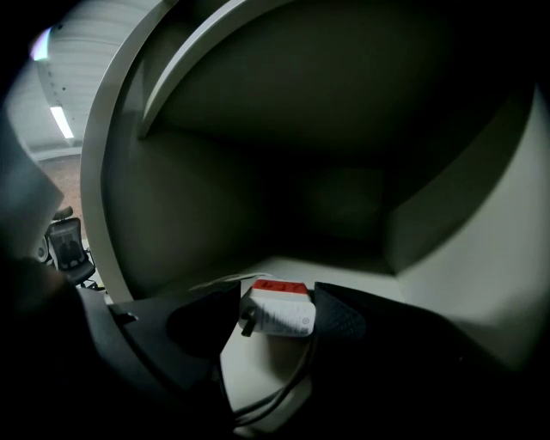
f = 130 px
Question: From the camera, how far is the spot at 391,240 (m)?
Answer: Roughly 0.200 m.

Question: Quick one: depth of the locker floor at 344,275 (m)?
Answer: Roughly 0.178 m.

